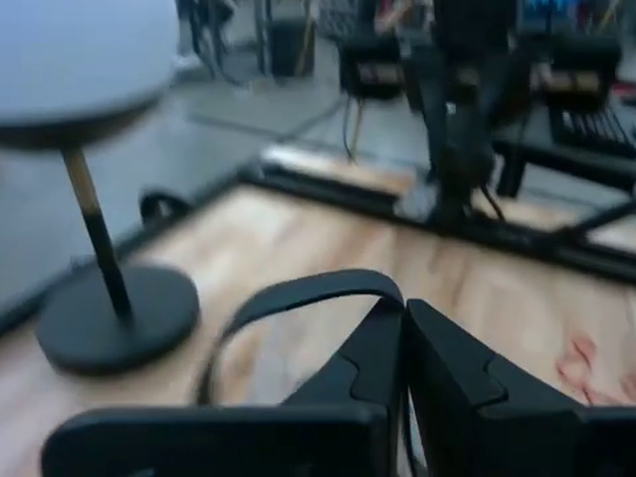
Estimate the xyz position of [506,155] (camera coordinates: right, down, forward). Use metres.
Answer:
(0.360, -0.158, 0.785)

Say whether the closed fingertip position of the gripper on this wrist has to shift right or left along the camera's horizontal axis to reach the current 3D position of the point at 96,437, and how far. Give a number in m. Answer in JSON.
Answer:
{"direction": "left", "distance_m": 0.040}

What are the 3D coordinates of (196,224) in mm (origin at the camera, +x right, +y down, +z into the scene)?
(-177, -21, 657)

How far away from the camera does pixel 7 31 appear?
0.287 metres

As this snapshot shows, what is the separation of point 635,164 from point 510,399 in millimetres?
898

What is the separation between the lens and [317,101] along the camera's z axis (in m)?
3.958

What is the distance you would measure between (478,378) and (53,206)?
2729 mm

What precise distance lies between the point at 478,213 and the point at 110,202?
7.375 ft

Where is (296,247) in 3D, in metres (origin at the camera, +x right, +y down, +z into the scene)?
(-0.029, 0.012, 0.614)

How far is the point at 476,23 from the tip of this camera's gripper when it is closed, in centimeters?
25.0

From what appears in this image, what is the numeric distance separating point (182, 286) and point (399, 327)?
44.6cm

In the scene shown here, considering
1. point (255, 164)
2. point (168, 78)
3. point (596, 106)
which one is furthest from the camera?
point (255, 164)

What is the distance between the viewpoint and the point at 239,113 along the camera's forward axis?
3658mm

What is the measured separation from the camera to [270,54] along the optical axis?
419.1 centimetres

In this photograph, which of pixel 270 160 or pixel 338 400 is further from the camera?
pixel 270 160

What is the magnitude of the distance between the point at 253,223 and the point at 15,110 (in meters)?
0.399

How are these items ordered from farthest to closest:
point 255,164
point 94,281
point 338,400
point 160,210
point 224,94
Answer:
point 224,94, point 255,164, point 160,210, point 94,281, point 338,400

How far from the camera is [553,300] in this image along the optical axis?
0.518 m

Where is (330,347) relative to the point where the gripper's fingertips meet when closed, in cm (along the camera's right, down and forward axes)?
(-0.8, 9.6, 34.8)

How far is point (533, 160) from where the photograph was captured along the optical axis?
0.807 m

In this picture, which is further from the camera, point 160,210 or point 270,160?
point 270,160

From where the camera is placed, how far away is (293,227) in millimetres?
654

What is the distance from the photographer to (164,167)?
2.781m

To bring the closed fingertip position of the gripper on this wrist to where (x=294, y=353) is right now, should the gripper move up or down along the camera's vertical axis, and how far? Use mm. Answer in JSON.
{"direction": "down", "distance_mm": 99}

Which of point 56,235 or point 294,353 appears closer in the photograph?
point 294,353

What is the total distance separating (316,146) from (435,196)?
2538mm

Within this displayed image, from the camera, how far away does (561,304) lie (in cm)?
51.1
